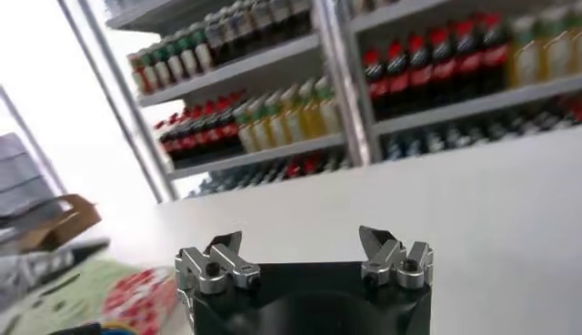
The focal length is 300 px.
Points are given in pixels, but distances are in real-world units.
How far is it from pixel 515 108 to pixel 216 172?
1.384 m

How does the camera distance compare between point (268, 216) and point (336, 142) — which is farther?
point (336, 142)

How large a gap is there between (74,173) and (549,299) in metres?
3.257

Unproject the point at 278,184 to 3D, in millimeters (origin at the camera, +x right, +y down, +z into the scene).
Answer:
(-34, 28, 651)

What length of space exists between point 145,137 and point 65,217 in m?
1.171

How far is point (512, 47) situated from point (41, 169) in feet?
11.567

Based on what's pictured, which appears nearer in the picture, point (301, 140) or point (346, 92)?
point (346, 92)

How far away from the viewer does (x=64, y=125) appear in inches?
97.03

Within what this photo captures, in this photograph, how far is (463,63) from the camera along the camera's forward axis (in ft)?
3.090

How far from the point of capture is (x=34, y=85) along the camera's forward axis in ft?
7.803

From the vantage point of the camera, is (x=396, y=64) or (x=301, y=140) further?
(x=301, y=140)

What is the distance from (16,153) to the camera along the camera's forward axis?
8.771 feet

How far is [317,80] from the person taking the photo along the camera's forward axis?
1.181 meters

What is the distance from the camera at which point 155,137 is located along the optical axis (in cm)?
224.5

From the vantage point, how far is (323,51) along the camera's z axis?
94.8cm

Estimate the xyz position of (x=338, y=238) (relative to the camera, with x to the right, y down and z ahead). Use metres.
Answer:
(0.060, 0.090, 0.407)

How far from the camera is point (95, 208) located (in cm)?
262.7

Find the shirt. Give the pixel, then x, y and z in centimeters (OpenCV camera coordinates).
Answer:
(55,304), at (-34.4, 19.1, 42.9)
